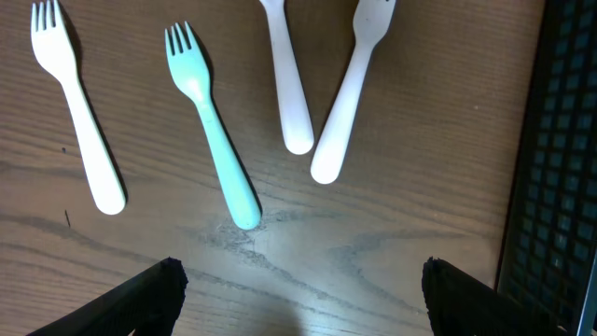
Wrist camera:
Camera distance of point 270,306, in mm? Number only.
252
How far apart are point 270,306 and the white handle near 286,79 in real space, point to point, in mm? Number only.
183
I want to know how far the white handle near 286,79 is from the camera. Give it in mm. Number only.
216
